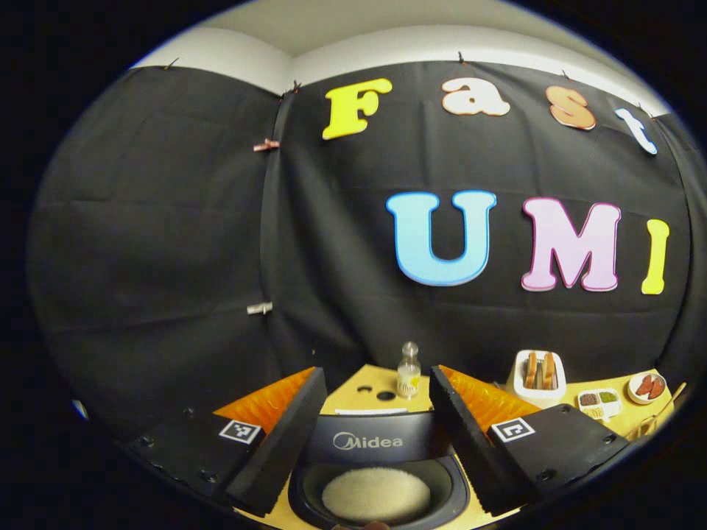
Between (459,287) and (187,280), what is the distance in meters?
0.844

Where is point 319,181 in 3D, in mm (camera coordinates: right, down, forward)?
(-130, -351, 820)

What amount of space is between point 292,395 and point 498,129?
86.2cm

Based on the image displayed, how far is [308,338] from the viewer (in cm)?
84.4

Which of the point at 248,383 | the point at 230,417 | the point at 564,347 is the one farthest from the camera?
the point at 248,383

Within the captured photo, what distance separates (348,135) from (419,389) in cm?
101.7

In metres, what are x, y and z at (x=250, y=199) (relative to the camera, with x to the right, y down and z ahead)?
(-0.420, -0.295, 0.849)

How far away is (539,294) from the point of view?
505 millimetres

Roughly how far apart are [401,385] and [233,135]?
45.57 inches

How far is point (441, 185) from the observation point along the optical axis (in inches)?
25.19

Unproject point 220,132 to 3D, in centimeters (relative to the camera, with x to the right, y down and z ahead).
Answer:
(-53.5, -58.3, 66.6)

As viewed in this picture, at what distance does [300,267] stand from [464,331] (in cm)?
61.7

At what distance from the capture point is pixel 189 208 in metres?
0.624

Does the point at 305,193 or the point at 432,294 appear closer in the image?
the point at 432,294

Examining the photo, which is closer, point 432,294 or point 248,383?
point 432,294

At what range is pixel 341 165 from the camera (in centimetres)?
79.1

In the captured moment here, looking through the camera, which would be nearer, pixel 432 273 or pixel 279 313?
pixel 432 273

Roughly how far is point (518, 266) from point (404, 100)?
784 mm

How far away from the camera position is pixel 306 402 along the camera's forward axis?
0.105 meters

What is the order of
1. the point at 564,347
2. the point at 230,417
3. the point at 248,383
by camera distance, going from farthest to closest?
1. the point at 248,383
2. the point at 564,347
3. the point at 230,417

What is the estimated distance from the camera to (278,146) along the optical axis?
885mm

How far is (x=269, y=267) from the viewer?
89.7cm

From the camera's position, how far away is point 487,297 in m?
0.580
